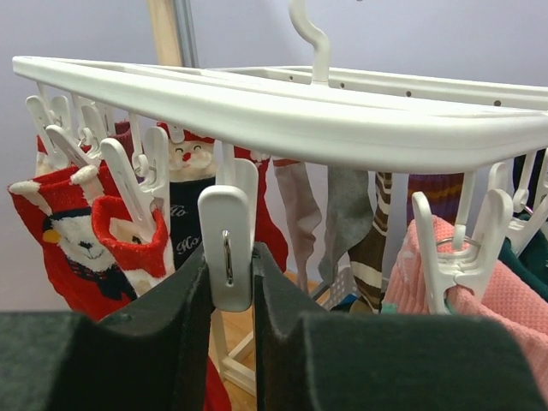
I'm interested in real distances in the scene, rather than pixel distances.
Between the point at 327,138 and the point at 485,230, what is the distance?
0.262 feet

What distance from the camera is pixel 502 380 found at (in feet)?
0.106

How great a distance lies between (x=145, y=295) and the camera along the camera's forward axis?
8.9 centimetres

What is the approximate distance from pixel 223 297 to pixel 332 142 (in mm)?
70

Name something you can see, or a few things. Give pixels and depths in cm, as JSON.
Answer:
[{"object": "white clip", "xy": [229, 232], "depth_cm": 11.6}]

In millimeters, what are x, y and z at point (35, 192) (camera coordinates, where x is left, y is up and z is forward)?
(135, 8, 198)

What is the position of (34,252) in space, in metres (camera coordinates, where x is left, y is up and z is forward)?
(0.439, -0.086, 0.643)

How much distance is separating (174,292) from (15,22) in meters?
0.673

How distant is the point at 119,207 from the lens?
17.6cm

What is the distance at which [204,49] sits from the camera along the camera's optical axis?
752 millimetres

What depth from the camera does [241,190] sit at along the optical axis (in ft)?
0.367

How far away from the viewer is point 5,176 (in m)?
0.582

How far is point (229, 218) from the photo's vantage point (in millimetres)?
114

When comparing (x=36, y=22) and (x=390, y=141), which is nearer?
(x=390, y=141)

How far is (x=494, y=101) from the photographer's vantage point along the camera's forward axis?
28.6 cm

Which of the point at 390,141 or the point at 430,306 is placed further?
the point at 430,306

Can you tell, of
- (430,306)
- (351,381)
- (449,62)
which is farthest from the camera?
(449,62)

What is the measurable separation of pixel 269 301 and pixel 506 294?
95 millimetres
